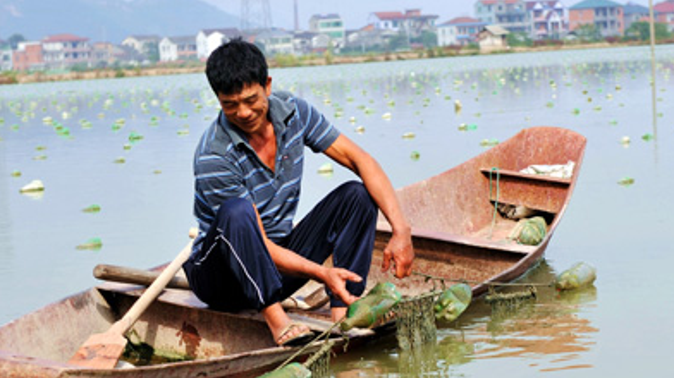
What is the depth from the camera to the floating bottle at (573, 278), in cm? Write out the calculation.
Edge pixels: (554, 285), (596, 271)
Actual size parallel to the image plane ≈ 26.5 cm
Apparent size = √((596 - 554)² + (285 - 271)²) = 44 px
Focal length ≈ 1210 px
Depth = focal length × actual size / apparent size = 1210 × 26.5 / 44 = 728.8 cm
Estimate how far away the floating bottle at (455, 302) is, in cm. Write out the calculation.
Edge pixels: (435, 319), (469, 285)
Actual size parallel to the image plane ≈ 24.6 cm
Apparent size = √((469 - 435)² + (319 - 285)²) = 48 px
Depth = focal length × actual size / apparent size = 1210 × 24.6 / 48 = 620.1 cm
